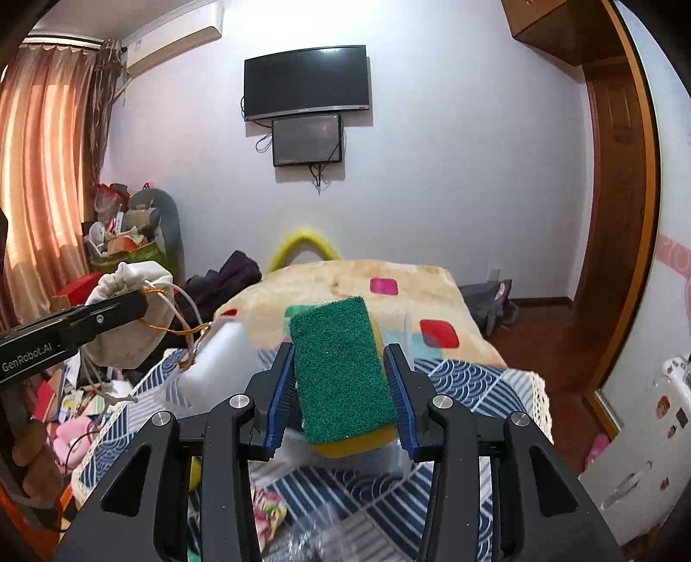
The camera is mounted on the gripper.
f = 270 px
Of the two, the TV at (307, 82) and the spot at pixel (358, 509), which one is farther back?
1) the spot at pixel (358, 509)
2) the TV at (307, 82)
2)
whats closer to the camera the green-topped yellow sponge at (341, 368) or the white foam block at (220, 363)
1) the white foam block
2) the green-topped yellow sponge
2)
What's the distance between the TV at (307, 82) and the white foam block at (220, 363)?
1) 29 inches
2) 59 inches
2)
